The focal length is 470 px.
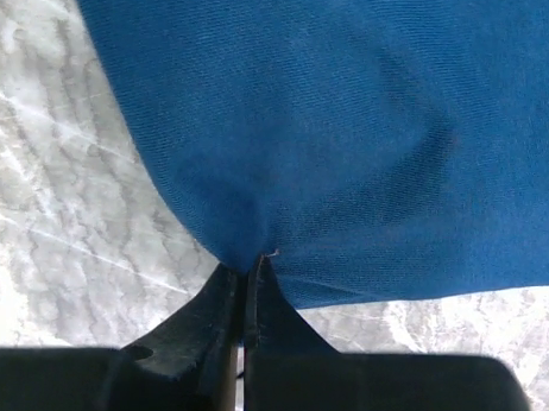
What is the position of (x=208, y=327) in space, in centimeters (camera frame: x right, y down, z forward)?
(-1.3, 2.3, 8.8)

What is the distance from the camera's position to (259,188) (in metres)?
0.140

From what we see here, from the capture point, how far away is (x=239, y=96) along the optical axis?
127mm

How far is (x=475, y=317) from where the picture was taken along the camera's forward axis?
0.569 feet

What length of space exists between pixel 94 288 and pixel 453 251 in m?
0.118

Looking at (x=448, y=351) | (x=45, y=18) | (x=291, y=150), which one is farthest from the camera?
(x=448, y=351)

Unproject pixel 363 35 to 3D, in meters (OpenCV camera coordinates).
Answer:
(0.023, -0.045, 0.123)

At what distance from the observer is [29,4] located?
0.112 meters

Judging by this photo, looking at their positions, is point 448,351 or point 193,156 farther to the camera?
point 448,351

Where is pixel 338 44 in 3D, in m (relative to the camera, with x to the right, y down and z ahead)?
(0.017, -0.043, 0.124)

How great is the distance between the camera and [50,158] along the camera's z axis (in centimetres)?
13.0

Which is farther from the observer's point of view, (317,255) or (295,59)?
(317,255)

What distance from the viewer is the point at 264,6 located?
0.118 metres

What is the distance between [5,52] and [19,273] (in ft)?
0.224

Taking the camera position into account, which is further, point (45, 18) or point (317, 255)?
point (317, 255)

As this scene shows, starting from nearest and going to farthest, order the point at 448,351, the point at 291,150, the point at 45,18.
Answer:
the point at 45,18 → the point at 291,150 → the point at 448,351

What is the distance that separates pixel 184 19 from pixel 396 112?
0.063m

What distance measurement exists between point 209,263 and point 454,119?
8.6cm

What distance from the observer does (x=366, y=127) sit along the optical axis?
13.5 centimetres

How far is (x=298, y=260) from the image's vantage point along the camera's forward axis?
15.1cm

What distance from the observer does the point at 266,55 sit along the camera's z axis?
123mm

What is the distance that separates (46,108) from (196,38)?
4.5cm

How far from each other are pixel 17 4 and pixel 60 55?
15 millimetres
